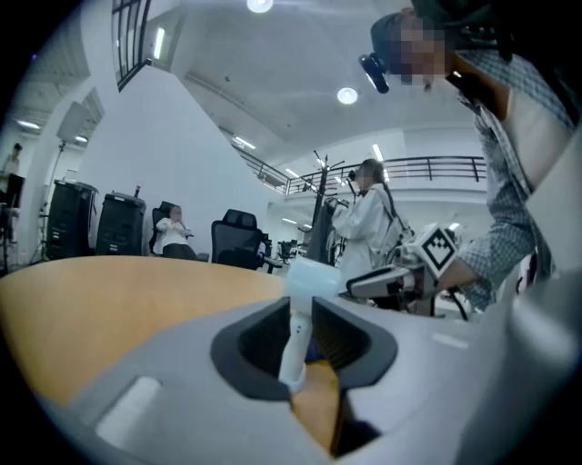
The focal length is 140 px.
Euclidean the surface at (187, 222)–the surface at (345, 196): 3.62 metres.
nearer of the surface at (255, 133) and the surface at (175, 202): The surface at (175, 202).
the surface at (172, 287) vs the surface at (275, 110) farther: The surface at (275, 110).
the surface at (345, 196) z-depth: 3.57 metres.
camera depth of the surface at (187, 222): 1.89 metres.
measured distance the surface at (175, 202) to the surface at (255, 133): 4.80 metres.
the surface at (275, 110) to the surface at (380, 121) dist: 3.37 metres.
